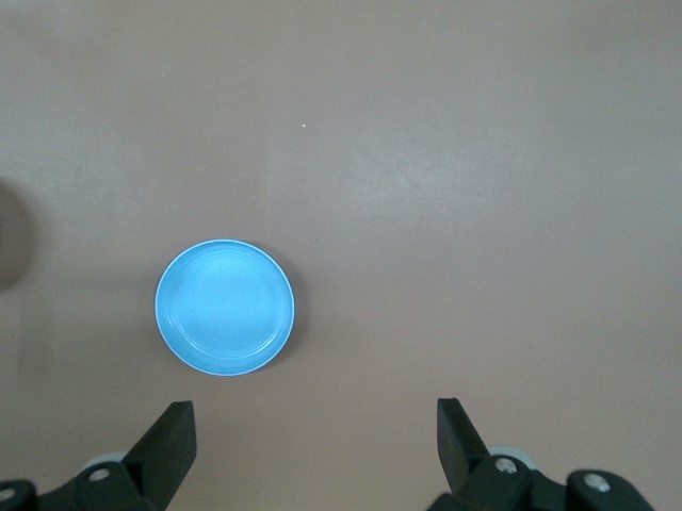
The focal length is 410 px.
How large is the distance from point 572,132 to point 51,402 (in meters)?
0.868

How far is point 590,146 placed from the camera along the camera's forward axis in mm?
593

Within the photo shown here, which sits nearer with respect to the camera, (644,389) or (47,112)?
(47,112)

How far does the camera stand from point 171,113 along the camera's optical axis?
22.70 inches

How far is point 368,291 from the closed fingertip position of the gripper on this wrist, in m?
0.446

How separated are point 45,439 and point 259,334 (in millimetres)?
368

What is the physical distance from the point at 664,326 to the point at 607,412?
0.515ft

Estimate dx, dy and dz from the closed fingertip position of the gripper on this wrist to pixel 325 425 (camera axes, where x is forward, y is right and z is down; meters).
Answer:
(0.462, -0.017, 0.196)

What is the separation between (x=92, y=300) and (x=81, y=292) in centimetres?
2.0

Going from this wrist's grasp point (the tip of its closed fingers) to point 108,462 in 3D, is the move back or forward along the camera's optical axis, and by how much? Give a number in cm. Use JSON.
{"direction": "back", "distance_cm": 5.3}

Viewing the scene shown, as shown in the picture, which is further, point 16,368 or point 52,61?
point 16,368

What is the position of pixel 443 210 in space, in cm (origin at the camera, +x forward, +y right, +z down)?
(59.8, 14.5, -6.8)

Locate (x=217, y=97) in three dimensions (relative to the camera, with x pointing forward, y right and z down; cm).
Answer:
(57.6, -17.6, -22.5)

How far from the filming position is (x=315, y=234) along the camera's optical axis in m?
0.597

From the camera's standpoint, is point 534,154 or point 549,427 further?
point 549,427

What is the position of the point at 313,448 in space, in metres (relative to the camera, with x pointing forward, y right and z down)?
(0.629, -0.046, 0.294)

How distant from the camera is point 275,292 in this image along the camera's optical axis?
1.941 feet

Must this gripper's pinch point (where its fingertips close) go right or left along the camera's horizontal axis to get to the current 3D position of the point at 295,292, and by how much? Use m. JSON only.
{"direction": "left", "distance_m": 0.059}

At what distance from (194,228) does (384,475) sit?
472 millimetres

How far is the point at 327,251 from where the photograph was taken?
60.0 cm

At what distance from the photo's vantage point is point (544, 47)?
579 mm

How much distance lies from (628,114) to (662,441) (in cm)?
50.4

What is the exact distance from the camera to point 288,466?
631 mm

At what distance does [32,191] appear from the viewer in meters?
0.583

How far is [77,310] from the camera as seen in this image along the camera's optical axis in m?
0.601
